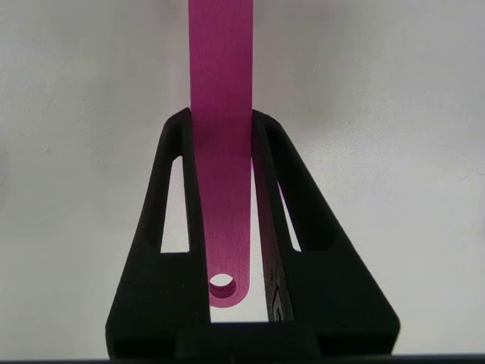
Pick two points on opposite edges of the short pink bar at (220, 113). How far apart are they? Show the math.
Actual size ≈ 1.8 cm
Edges: (190, 113), (252, 113)
Apparent size = 252 − 190 = 62 px
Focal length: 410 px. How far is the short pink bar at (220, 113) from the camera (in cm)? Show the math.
Depth = focal length × actual size / apparent size = 410 × 1.8 / 62 = 11.9 cm
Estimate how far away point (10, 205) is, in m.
0.165
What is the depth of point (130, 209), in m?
0.168
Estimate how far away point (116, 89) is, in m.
0.147
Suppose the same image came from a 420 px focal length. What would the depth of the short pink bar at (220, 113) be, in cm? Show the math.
Depth = focal length × actual size / apparent size = 420 × 1.8 / 62 = 12.2 cm
